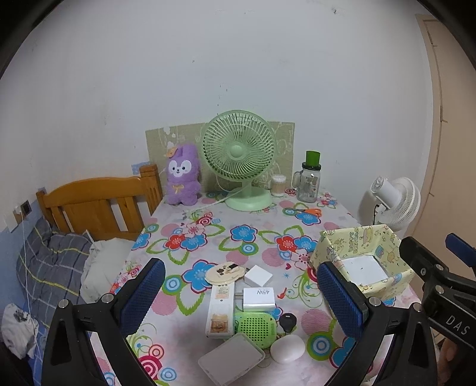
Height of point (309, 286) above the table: 0.000 m
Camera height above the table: 0.309 m
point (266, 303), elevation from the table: 0.025 m
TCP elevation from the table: 0.214 m
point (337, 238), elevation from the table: 0.082 m
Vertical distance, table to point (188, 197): 0.030 m
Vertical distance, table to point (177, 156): 0.169 m
